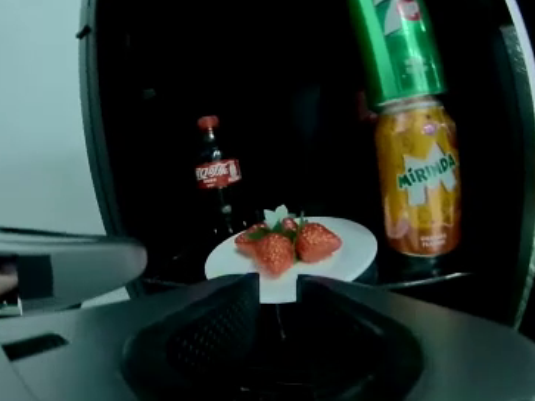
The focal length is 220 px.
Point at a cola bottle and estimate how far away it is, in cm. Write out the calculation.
Pixel: (217, 173)
Edges: (196, 180), (241, 174)
Span in pixels = sqrt((241 - 196)**2 + (180 - 174)**2) = 45 px
Actual span ~ 5.8 cm
Depth = focal length * actual span / span in pixels = 220 * 5.8 / 45 = 28.4 cm
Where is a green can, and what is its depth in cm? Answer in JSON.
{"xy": [388, 12], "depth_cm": 12.3}
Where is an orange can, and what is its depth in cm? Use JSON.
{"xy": [417, 149], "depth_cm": 13.1}
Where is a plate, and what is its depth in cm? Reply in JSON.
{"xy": [355, 254], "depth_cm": 15.9}
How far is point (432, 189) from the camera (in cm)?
13.0
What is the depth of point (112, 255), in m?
0.09
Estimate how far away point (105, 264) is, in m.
0.09
